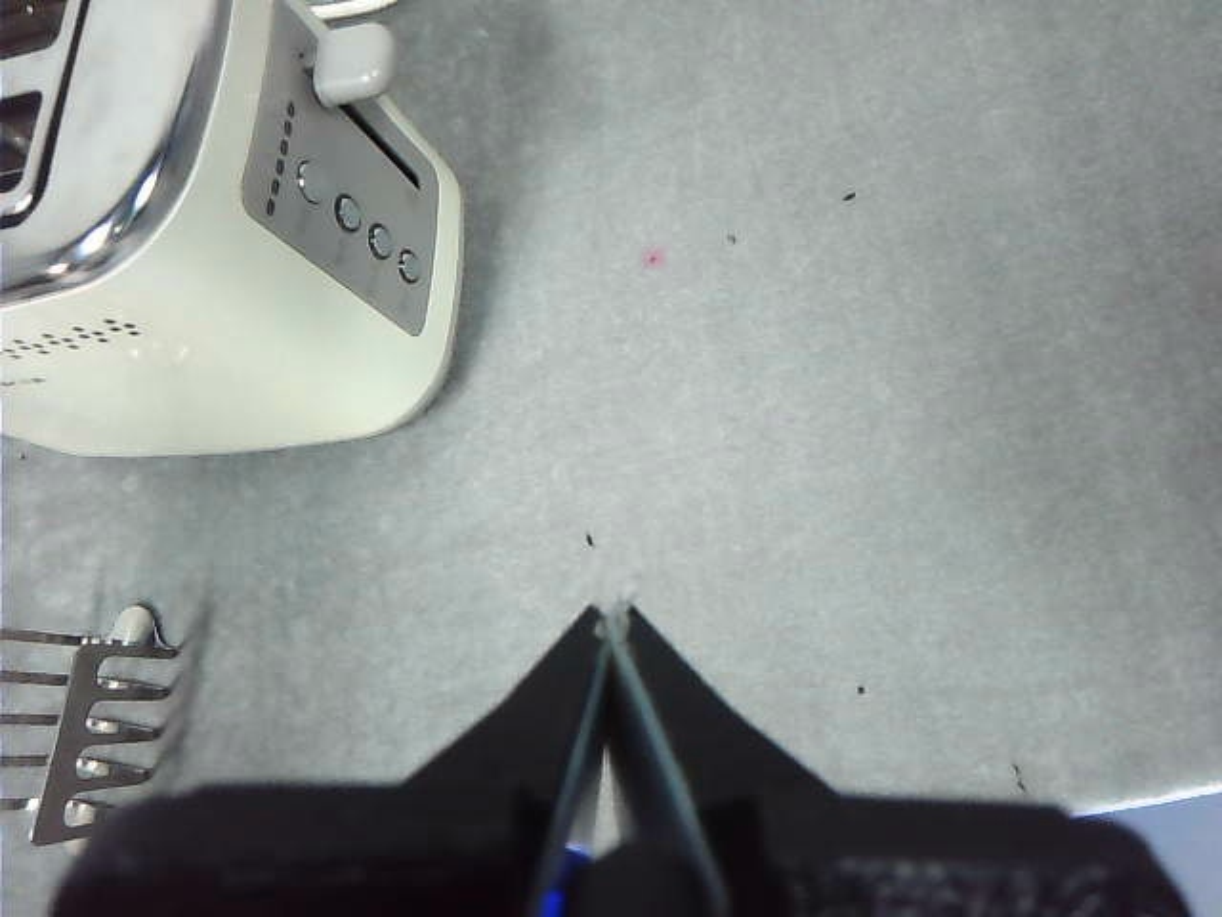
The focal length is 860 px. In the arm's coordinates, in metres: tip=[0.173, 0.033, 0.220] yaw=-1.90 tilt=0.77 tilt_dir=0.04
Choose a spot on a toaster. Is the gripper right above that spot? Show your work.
Toaster: pixel (212, 251)
Going straight down, the gripper lands at: (809, 701)
Offset right in the image: about -0.154 m
Offset up in the image: about 0.128 m
Image right, in the arm's axes = (cos(yaw), sin(yaw)) = (cos(-1.90), sin(-1.90)) = (-0.323, -0.946)
Image up, in the arm's axes = (-sin(yaw), cos(yaw)) = (0.946, -0.323)
Move = offset right * image right + offset up * image up = -0.154 * (-0.323, -0.946) + 0.128 * (0.946, -0.323) = (0.171, 0.104) m
Target = tip + move = (0.173, 0.033) + (0.171, 0.104) = (0.344, 0.137) m
Length of the move = sqrt(0.171^2 + 0.104^2) = 0.200 m
Lined up (within 0.02 m)? 0.200 >= 0.02, so no
